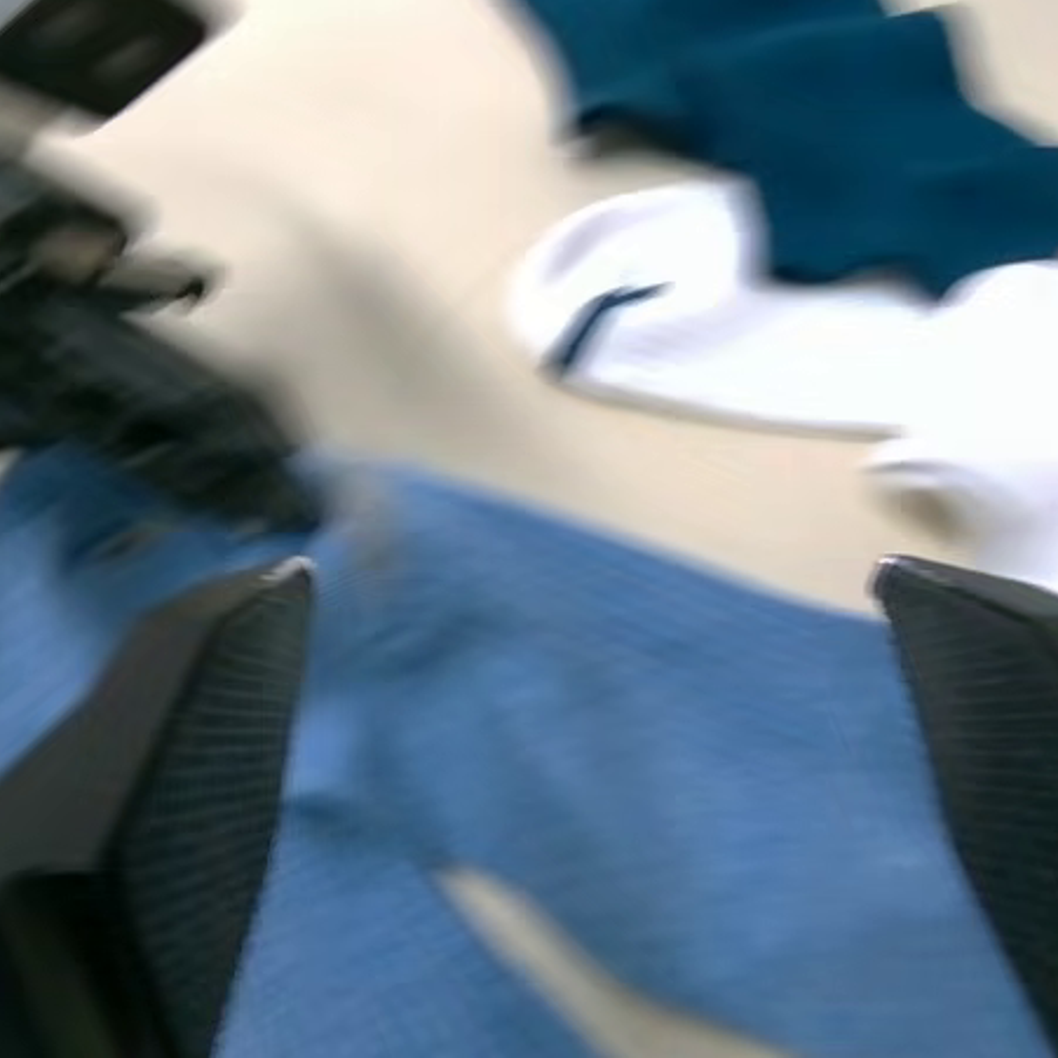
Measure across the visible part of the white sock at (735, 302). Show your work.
True span ~ 10.2 cm
Endpoints: (525, 263), (917, 336)
Span in the image = sqrt((917 - 525)**2 + (336 - 263)**2) = 399 px
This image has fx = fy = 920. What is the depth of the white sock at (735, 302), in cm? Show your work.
Distance = focal length * true span / span in the image = 920 * 10.2 / 399 = 23.5 cm
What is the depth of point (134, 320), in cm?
18.6
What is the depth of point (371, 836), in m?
0.17
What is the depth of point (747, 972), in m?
0.15
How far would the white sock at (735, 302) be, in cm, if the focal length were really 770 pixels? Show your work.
Distance = focal length * true span / span in the image = 770 * 10.2 / 399 = 19.7 cm
